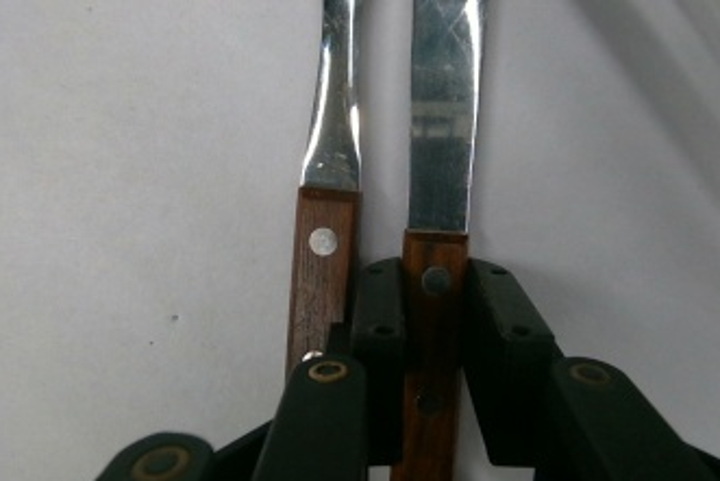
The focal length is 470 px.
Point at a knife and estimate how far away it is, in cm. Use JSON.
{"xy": [447, 46], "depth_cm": 9.3}
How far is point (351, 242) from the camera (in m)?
0.097
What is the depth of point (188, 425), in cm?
11.6
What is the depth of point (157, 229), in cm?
10.6
